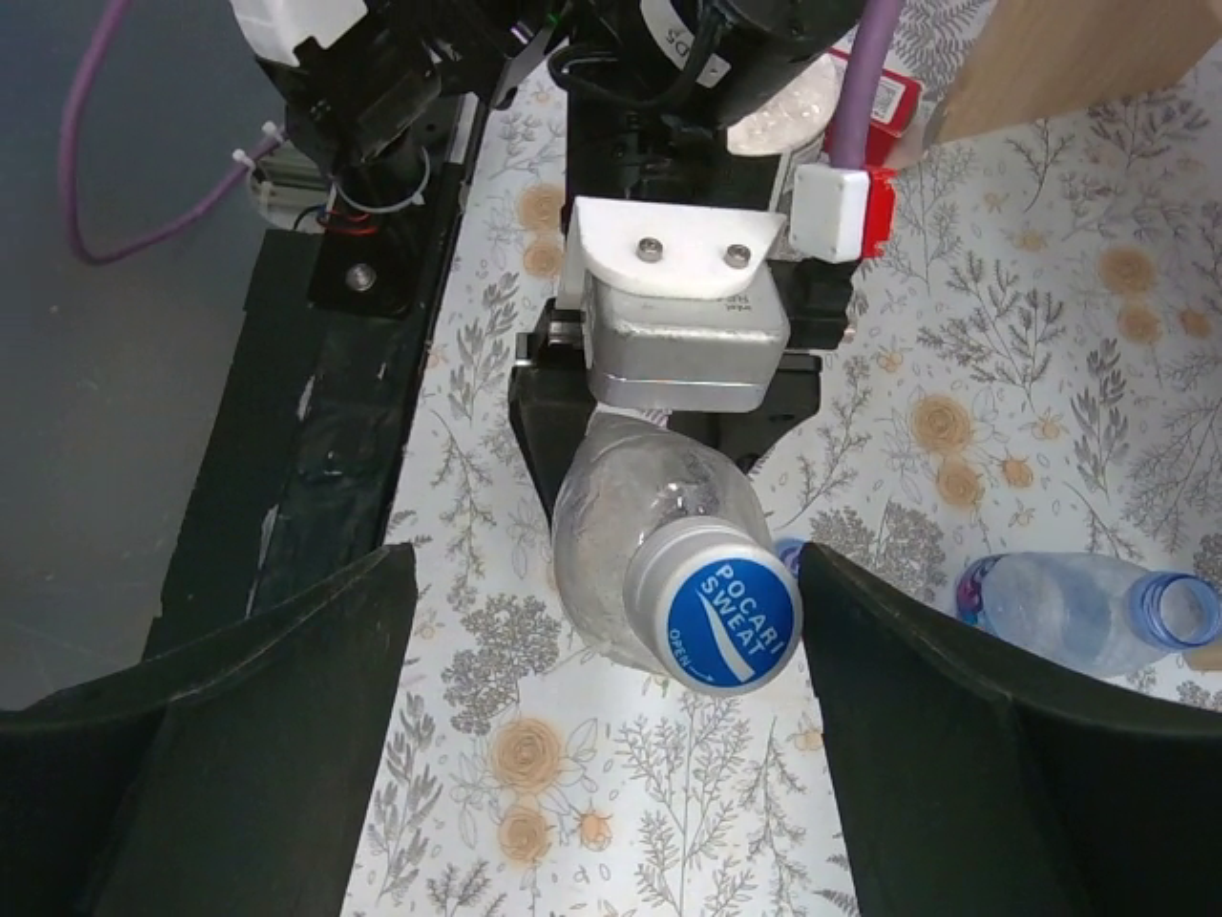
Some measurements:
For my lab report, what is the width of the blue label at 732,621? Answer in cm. 2.4 centimetres
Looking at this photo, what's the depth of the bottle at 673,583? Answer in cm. 13.7 centimetres
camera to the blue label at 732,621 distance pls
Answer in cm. 13.8 centimetres
